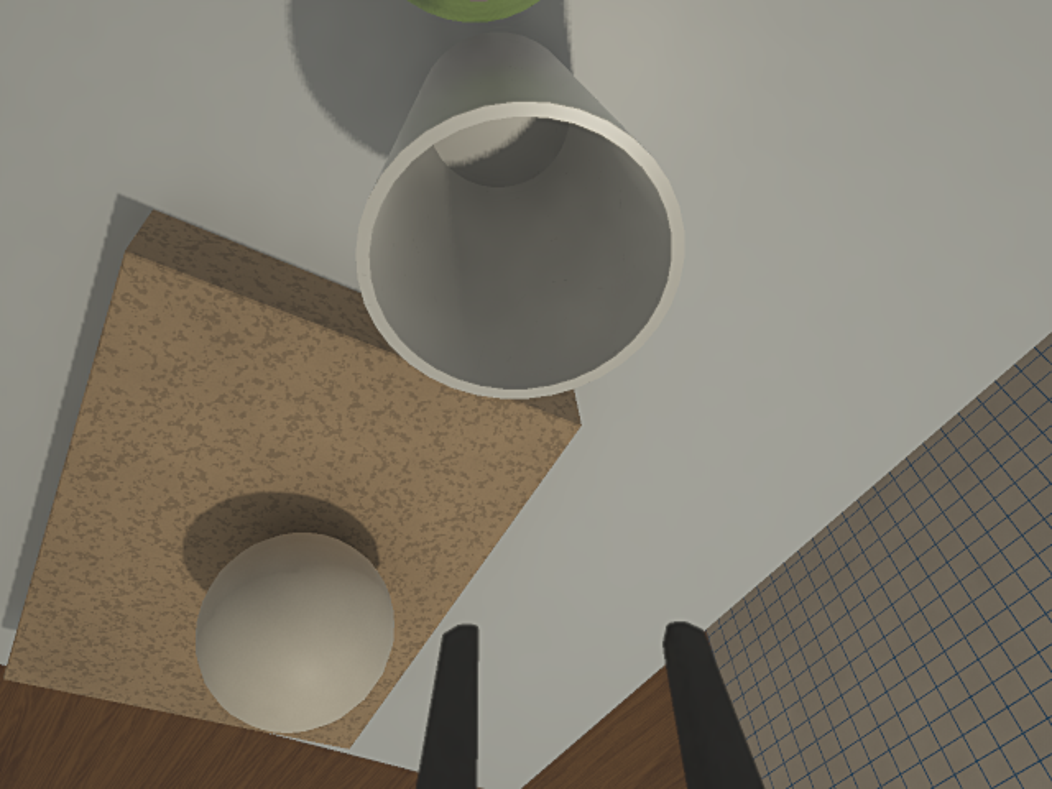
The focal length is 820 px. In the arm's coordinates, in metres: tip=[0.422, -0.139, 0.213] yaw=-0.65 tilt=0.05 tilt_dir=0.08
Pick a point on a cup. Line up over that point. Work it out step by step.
Cup: pixel (516, 229)
Spot straight below the gripper: (490, 86)
Offset right in the image ≈ 0.007 m
Offset up in the image ≈ -0.037 m
Image right, in the arm's axes = (cos(yaw), sin(yaw)) = (cos(-0.65), sin(-0.65)) = (0.796, -0.605)
Image up, in the arm's axes = (-sin(yaw), cos(yaw)) = (0.605, 0.796)
Move = offset right * image right + offset up * image up = 0.007 * (0.796, -0.605) + (-0.037) * (0.605, 0.796) = (-0.017, -0.034) m
Target = tip + move = (0.422, -0.139) + (-0.017, -0.034) = (0.405, -0.173) m
Length of the move = sqrt((-0.017)^2 + (-0.034)^2) = 0.038 m
Lined up before the move (within 0.02 m)? 0.038 >= 0.02, so no
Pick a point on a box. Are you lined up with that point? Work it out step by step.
Box: pixel (249, 452)
Spot straight below the gripper: (490, 86)
Offset right in the image ≈ -0.092 m
Offset up in the image ≈ -0.128 m
Image right, in the arm's axes = (cos(yaw), sin(yaw)) = (cos(-0.65), sin(-0.65)) = (0.796, -0.605)
Image up, in the arm's axes = (-sin(yaw), cos(yaw)) = (0.605, 0.796)
Move = offset right * image right + offset up * image up = -0.092 * (0.796, -0.605) + (-0.128) * (0.605, 0.796) = (-0.151, -0.046) m
Target = tip + move = (0.422, -0.139) + (-0.151, -0.046) = (0.271, -0.185) m
Length of the move = sqrt((-0.151)^2 + (-0.046)^2) = 0.158 m
Lined up (within 0.02 m)? 0.158 >= 0.02, so no
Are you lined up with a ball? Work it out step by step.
Ball: pixel (295, 632)
Spot straight below the gripper: (490, 86)
Offset right in the image ≈ -0.071 m
Offset up in the image ≈ -0.158 m
Image right, in the arm's axes = (cos(yaw), sin(yaw)) = (cos(-0.65), sin(-0.65)) = (0.796, -0.605)
Image up, in the arm's axes = (-sin(yaw), cos(yaw)) = (0.605, 0.796)
Move = offset right * image right + offset up * image up = -0.071 * (0.796, -0.605) + (-0.158) * (0.605, 0.796) = (-0.152, -0.083) m
Target = tip + move = (0.422, -0.139) + (-0.152, -0.083) = (0.270, -0.222) m
Length of the move = sqrt((-0.152)^2 + (-0.083)^2) = 0.173 m
Lined up (within 0.02 m)? 0.173 >= 0.02, so no
